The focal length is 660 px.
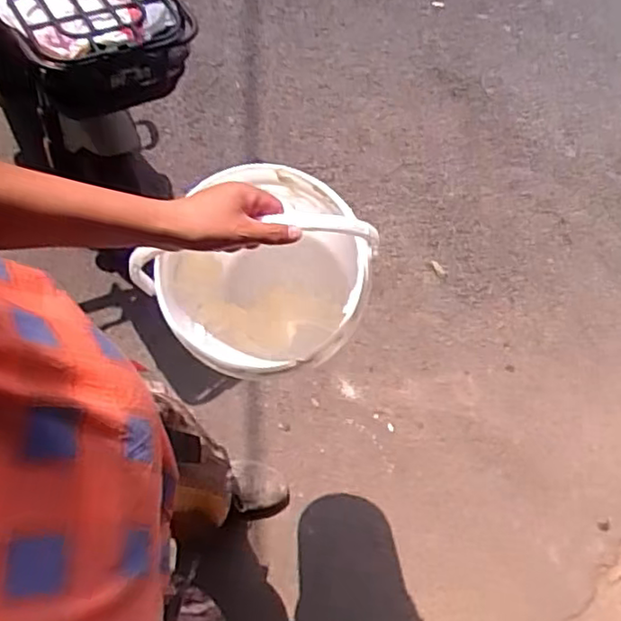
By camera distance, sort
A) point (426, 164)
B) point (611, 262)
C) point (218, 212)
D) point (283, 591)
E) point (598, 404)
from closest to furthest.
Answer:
point (218, 212) → point (283, 591) → point (598, 404) → point (611, 262) → point (426, 164)

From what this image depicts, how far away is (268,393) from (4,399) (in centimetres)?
121.5

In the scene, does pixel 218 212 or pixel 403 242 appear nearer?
pixel 218 212

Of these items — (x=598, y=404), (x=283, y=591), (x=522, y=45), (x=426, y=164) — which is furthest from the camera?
(x=522, y=45)

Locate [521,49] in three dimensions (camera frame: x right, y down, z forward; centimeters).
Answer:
(70.6, -87.1, 221.7)

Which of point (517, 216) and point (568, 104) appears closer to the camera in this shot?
point (517, 216)

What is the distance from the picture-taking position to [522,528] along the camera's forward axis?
4.600 ft

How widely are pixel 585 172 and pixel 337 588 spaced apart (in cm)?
127.9

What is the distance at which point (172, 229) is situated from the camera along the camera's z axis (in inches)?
22.71

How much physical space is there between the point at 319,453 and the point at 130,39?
0.902 meters

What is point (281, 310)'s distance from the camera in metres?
1.011

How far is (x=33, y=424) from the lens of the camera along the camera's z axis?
314mm

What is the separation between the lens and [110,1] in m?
1.155

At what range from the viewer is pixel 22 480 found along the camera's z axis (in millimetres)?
307

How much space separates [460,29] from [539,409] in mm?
1350

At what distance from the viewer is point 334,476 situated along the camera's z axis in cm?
143.8

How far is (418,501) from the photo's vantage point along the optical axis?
4.637 feet

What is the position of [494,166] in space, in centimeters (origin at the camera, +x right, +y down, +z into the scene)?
(51.9, -40.7, 186.7)

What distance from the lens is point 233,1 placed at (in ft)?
6.559

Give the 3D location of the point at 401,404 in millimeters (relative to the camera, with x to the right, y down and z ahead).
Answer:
(208, 214, 1507)

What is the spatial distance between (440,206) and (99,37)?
0.997 meters

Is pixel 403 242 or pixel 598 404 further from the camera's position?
pixel 403 242

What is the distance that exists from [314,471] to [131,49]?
0.909 metres
